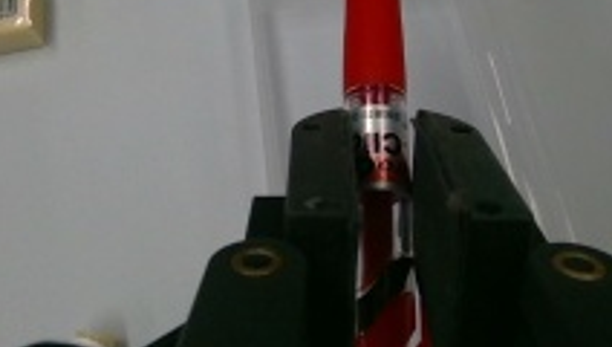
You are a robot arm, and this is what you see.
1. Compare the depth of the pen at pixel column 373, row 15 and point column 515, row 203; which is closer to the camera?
Point column 515, row 203
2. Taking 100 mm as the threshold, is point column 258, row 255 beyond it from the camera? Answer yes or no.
No
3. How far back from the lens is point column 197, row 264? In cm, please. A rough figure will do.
18 cm
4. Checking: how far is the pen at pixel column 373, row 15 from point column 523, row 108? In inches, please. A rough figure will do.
4 in
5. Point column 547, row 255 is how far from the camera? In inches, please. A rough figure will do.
3 in
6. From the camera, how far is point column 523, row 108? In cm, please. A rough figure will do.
19 cm
